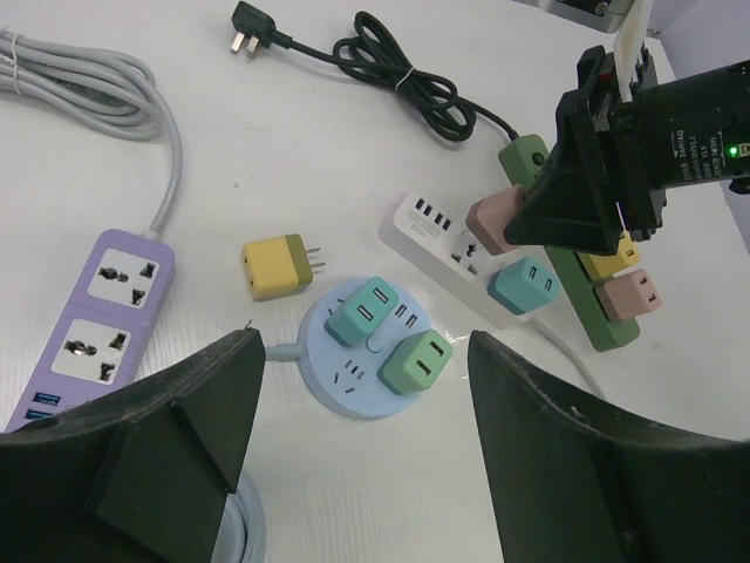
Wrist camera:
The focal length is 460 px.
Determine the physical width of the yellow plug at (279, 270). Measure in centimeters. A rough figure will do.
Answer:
Roughly 5 cm
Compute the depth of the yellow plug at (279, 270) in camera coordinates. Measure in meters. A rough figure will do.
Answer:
Roughly 0.34 m
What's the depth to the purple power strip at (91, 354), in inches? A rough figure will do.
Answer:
Roughly 11 in
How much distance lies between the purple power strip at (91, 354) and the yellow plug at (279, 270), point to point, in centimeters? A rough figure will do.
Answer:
Roughly 13 cm
